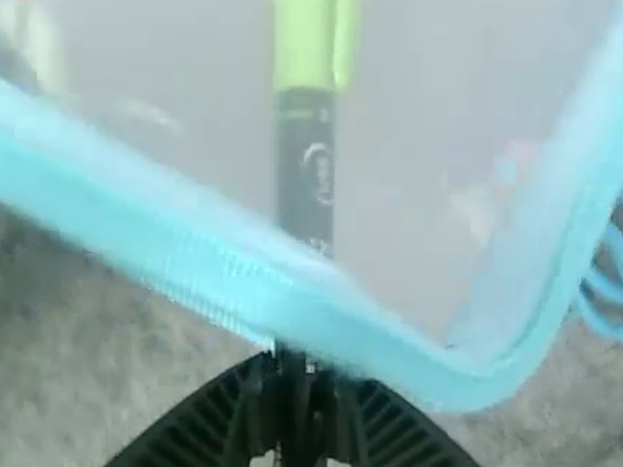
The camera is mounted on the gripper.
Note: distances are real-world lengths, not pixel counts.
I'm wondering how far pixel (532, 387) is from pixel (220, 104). About 152 mm
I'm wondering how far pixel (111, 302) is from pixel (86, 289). About 10 mm
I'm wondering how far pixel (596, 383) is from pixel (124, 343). About 176 mm
